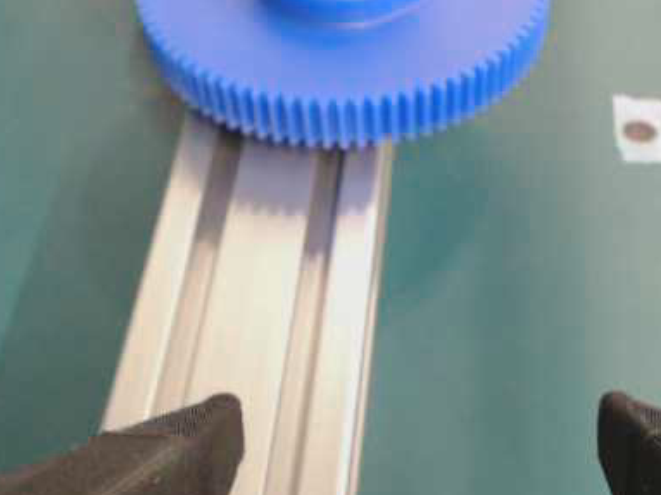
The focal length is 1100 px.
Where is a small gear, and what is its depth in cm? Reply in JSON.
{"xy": [320, 57], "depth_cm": 30.1}
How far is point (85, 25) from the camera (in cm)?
39.5
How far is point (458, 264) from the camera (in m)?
0.329
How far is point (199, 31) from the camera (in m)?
0.308
